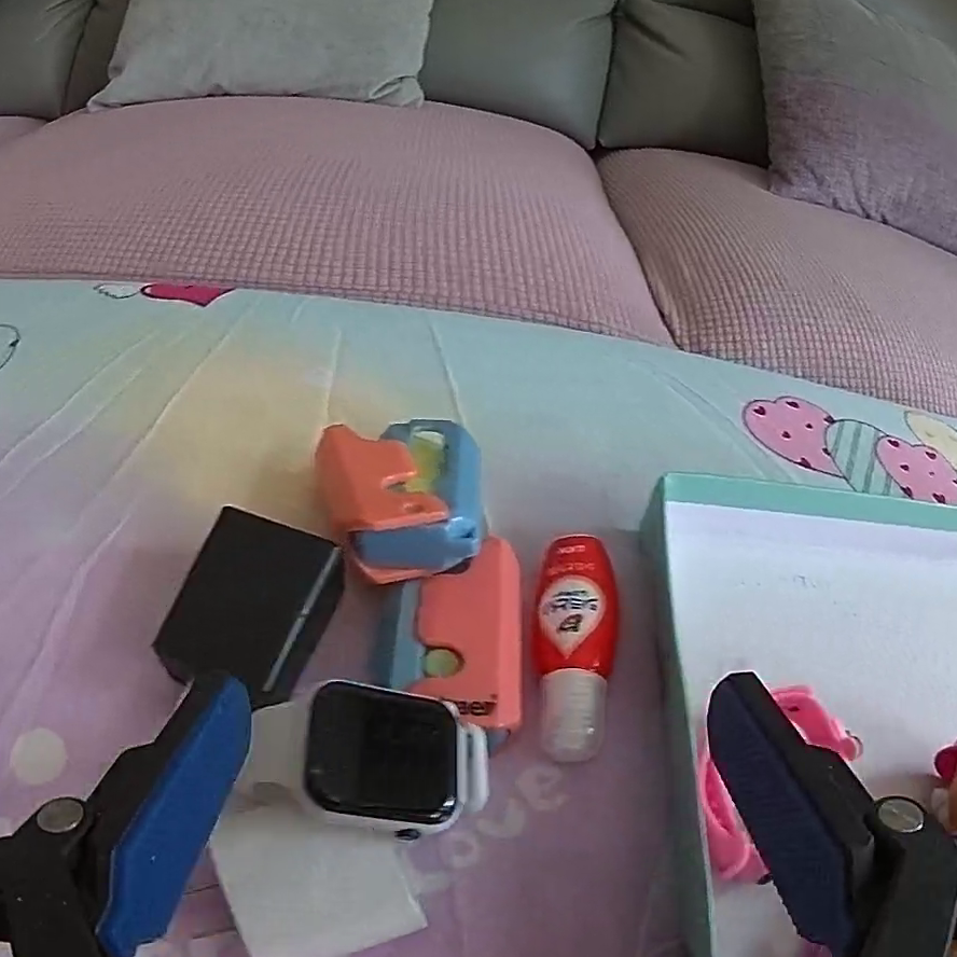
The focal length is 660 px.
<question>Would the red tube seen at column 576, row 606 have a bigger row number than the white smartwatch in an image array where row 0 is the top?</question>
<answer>no</answer>
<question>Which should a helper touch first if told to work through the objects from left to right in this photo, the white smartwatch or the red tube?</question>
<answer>the white smartwatch</answer>
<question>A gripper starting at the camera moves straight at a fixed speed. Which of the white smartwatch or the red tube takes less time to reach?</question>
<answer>the white smartwatch</answer>
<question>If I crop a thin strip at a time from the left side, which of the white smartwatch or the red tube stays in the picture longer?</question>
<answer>the red tube</answer>
